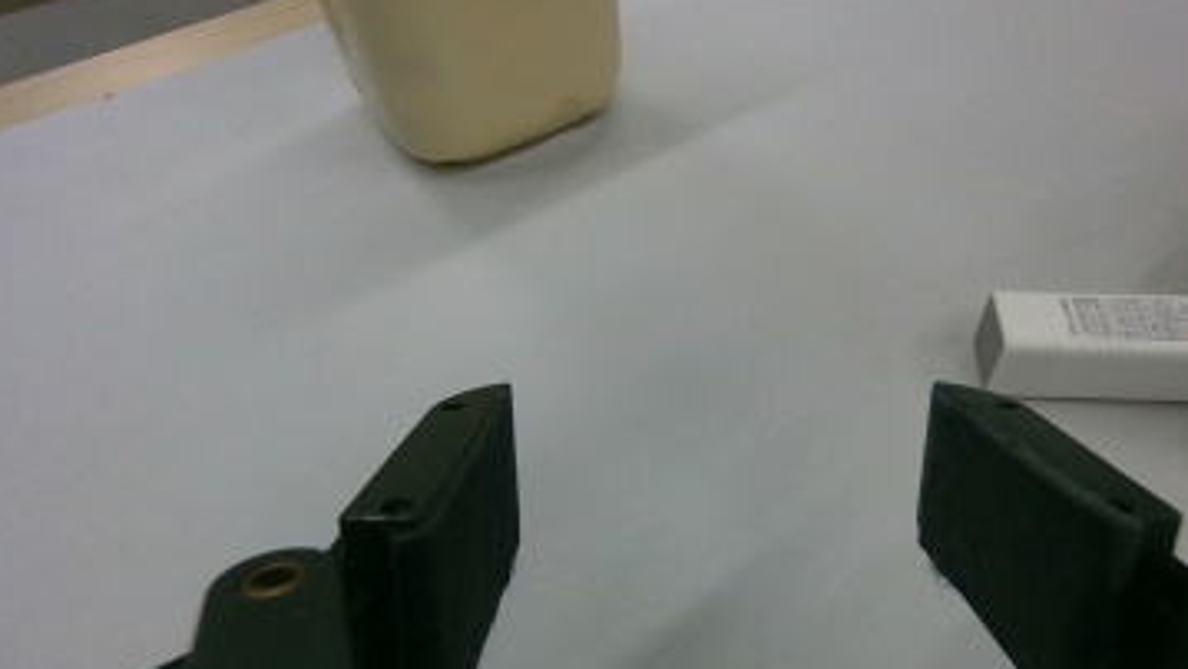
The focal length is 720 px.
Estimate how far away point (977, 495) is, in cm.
8.8
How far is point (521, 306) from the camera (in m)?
0.21
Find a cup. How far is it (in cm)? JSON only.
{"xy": [471, 64], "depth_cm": 21.5}
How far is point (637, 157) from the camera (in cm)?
25.2
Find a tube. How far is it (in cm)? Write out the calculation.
Pixel: (1169, 342)
Endpoints: (1167, 398), (1169, 295)
Size in pixels = sqrt((1169 - 1167)^2 + (398 - 295)^2) = 103 px
True size: about 2.4 cm
Distance from the camera = focal length * true size / size in pixels = 720 * 2.4 / 103 = 16.8 cm
